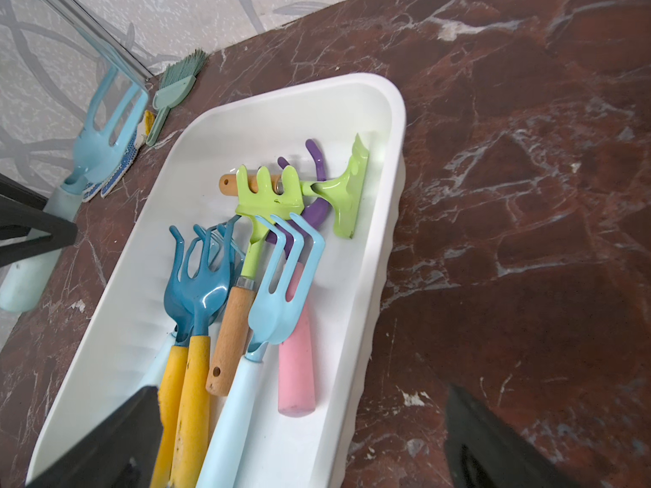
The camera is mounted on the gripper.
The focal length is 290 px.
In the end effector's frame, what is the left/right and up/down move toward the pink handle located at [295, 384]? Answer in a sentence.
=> The alignment correction needed for the pink handle located at [295, 384] in the end effector's frame is 0.003m to the left and 0.082m down.
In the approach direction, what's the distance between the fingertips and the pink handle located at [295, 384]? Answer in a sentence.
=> For the fingertips to be even with the pink handle located at [295, 384], the arm must advance 0.068m.
